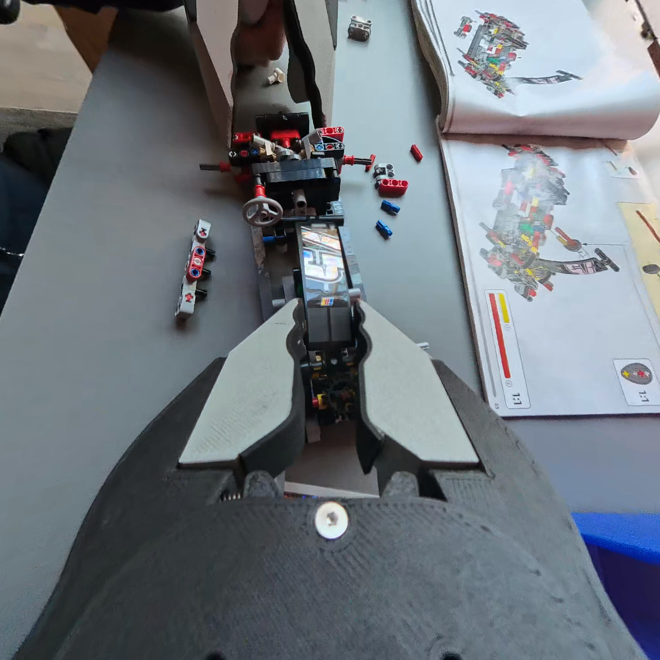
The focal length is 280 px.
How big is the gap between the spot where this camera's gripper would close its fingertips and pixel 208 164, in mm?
157

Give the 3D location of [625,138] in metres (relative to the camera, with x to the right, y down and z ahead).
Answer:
(0.279, -0.181, 0.262)

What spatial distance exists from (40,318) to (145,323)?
2.62 inches

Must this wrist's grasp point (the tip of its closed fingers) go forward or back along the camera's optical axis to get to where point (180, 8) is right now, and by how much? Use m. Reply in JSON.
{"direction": "forward", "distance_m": 0.128}

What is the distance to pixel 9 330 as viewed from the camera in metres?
0.179

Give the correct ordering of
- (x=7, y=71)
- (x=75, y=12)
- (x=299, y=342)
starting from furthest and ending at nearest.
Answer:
(x=7, y=71) → (x=75, y=12) → (x=299, y=342)

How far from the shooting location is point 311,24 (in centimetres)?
19.3

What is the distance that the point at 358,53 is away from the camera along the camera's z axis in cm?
28.3

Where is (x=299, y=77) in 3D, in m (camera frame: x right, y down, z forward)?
(-0.025, -0.206, 0.226)

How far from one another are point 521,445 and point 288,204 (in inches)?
7.17

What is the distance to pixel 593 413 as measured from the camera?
0.624 ft

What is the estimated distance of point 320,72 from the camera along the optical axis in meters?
0.203

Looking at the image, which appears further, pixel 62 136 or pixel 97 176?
pixel 62 136

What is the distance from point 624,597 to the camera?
0.528ft

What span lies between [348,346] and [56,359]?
18.8 centimetres

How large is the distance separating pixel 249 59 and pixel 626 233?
35.9cm

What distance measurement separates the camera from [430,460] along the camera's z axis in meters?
0.064

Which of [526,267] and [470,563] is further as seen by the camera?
[526,267]

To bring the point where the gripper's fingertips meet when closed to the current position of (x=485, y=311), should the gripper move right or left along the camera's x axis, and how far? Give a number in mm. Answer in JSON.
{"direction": "right", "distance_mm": 116}

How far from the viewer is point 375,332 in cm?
10.8

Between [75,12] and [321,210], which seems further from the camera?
[75,12]

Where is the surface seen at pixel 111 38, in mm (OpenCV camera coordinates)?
(-206, -275, 261)

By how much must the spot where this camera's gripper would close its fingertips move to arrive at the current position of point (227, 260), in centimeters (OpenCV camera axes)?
(-7.6, -3.7, 5.3)

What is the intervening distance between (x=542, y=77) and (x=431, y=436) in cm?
36.7

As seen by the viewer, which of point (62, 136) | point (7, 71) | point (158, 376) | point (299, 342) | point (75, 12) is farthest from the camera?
point (7, 71)

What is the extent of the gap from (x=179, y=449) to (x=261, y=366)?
0.033m

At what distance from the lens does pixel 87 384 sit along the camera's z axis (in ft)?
0.569
